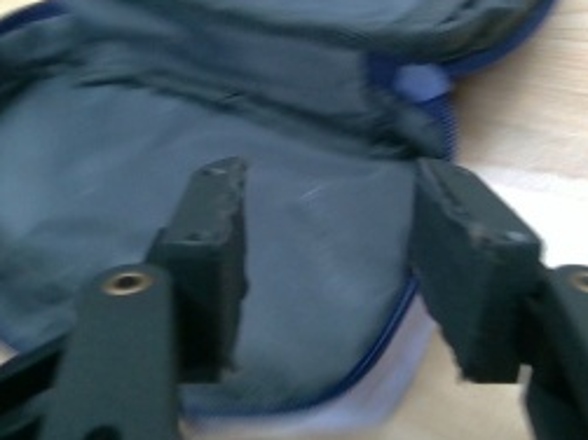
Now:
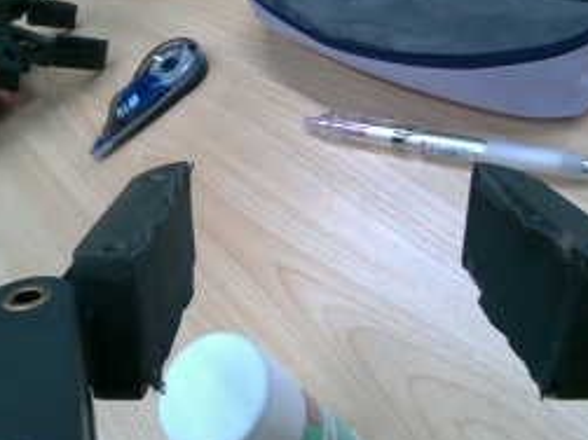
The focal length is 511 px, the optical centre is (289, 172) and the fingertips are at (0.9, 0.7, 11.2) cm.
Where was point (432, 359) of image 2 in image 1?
out of view
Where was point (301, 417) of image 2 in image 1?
out of view
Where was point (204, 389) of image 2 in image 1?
out of view
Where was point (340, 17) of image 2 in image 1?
[52, 216]
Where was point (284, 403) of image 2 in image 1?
out of view
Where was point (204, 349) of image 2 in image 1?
out of view
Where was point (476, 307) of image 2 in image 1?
out of view
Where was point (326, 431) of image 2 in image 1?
out of view
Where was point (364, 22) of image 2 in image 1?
[84, 224]
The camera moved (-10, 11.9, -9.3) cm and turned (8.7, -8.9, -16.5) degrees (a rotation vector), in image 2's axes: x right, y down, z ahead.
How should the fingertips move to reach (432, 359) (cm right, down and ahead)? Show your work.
In image 1: out of view, so can't triangulate
Estimated depth: about 18.7 cm
Right of the camera = (x - centre x) * depth / focal length = (432 - 289) * 18.7 / 511 = 5.2 cm
Down from the camera = (y - centre y) * depth / focal length = (359 - 172) * 18.7 / 511 = 6.8 cm
Offset = (right, down, depth) - fingertips = (5.2, 6.8, 18.7) - (0.9, 0.7, 11.2) = (4.3, 6.1, 7.5) cm
Would the fingertips close on that exact spot? no
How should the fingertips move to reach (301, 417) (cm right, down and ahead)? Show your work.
In image 1: out of view, so can't triangulate
Estimated depth: about 11.9 cm
Right of the camera = (x - centre x) * depth / focal length = (301 - 289) * 11.9 / 511 = 0.3 cm
Down from the camera = (y - centre y) * depth / focal length = (417 - 172) * 11.9 / 511 = 5.7 cm
Offset = (right, down, depth) - fingertips = (0.3, 5.7, 11.9) - (0.9, 0.7, 11.2) = (-0.6, 5.0, 0.7) cm
Would the fingertips close on that exact spot? no
